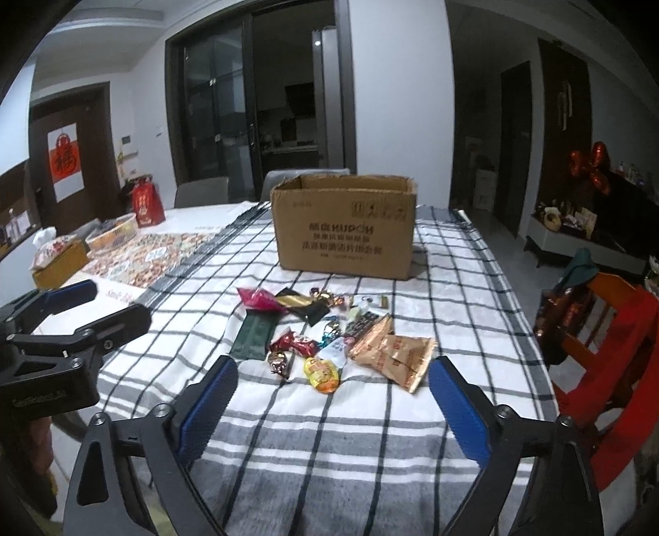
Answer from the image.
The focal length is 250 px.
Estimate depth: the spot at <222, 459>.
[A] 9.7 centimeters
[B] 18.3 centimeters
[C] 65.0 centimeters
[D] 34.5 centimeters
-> B
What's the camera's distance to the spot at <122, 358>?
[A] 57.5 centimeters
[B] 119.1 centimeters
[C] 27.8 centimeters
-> C
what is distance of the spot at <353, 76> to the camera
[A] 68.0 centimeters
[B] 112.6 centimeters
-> B
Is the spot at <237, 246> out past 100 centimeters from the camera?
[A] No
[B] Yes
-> A
